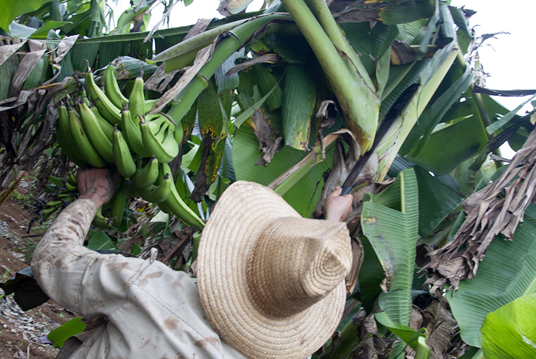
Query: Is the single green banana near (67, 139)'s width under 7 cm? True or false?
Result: True.
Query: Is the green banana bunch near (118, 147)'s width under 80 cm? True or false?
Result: True.
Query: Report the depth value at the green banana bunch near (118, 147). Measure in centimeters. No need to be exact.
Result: 125 cm.
